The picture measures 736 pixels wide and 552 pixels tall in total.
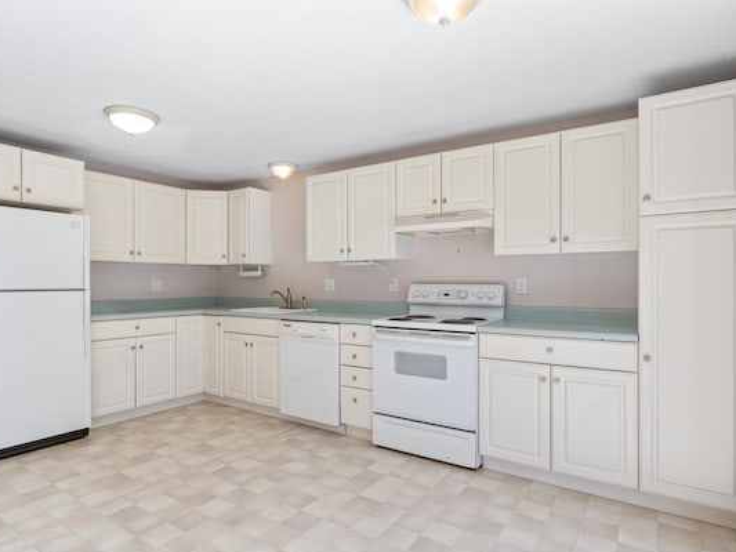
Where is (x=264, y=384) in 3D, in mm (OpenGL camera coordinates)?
(-873, -913, -3883)

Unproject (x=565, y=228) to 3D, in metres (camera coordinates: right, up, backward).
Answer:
(1.17, 0.28, -2.80)

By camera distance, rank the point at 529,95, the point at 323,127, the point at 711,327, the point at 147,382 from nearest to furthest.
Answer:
the point at 711,327 → the point at 529,95 → the point at 323,127 → the point at 147,382

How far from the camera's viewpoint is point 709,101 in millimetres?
2231

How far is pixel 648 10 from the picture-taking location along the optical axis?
73.9 inches

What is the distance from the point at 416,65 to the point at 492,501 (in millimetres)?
2263

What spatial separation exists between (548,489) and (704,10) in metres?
2.36

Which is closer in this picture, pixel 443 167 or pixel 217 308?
pixel 443 167

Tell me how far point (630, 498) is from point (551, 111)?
7.39ft

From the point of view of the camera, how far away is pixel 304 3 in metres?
1.79

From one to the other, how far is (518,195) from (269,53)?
1.70m

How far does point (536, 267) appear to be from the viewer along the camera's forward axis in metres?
3.21

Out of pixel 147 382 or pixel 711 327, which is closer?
pixel 711 327

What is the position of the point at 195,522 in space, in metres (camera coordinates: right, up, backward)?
(-0.83, -1.18, -2.19)

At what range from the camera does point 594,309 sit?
2990mm

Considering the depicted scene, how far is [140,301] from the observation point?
436cm

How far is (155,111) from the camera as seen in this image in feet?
9.35

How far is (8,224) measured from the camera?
291 centimetres

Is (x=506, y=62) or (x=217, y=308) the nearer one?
(x=506, y=62)

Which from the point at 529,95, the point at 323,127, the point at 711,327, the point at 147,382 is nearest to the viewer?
the point at 711,327

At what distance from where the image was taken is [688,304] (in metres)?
2.26

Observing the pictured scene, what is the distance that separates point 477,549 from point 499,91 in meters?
2.32

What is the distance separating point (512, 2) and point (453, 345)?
71.4 inches
